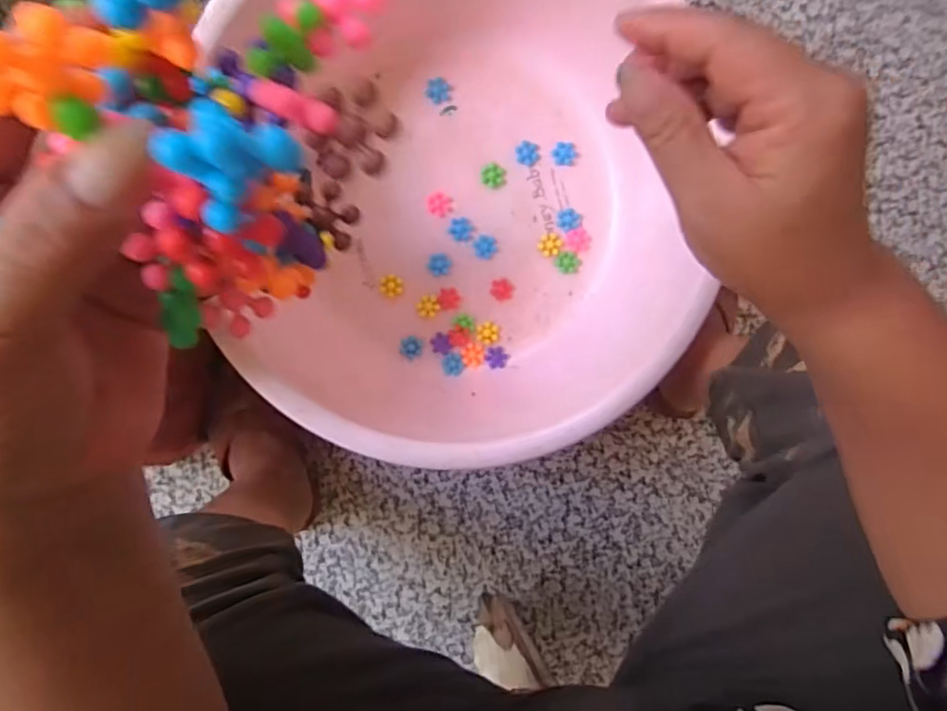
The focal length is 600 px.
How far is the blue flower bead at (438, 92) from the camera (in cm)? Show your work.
Endpoints: (424, 90), (453, 90)
Real span ≈ 3.2 cm
Span in pixels = 453 - 424 = 29 px
Distance = focal length × real span / span in pixels = 600 × 3.2 / 29 = 66.2 cm
